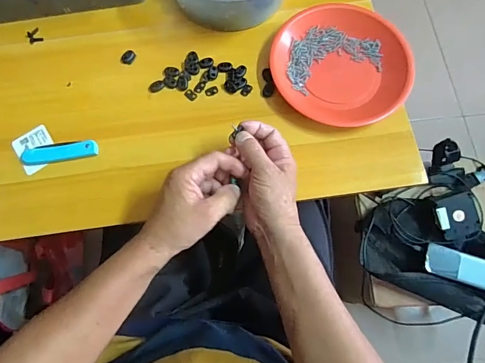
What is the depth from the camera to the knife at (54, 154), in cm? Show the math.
Opposite edges: (20, 159), (98, 146)
True size across the view ≈ 10.7 cm
Size in the image = sqrt((98 - 20)^2 + (159 - 146)^2) = 79 px
Focal length ≈ 370 px
Depth = focal length * true size / size in the image = 370 * 10.7 / 79 = 50.1 cm
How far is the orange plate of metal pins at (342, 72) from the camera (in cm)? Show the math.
Opposite edges: (269, 65), (414, 65)
True size across the view ≈ 20.7 cm
Size in the image = 414 - 269 = 145 px
Depth = focal length * true size / size in the image = 370 * 20.7 / 145 = 52.8 cm
